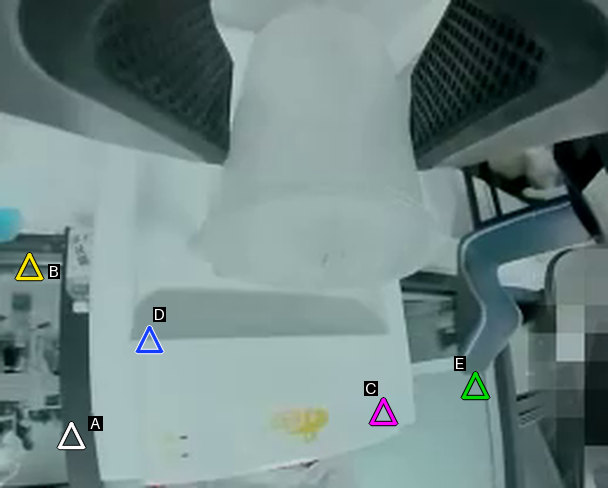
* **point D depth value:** 23.0 cm
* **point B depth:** 81.0 cm
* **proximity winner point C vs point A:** point C
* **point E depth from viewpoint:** 144.2 cm
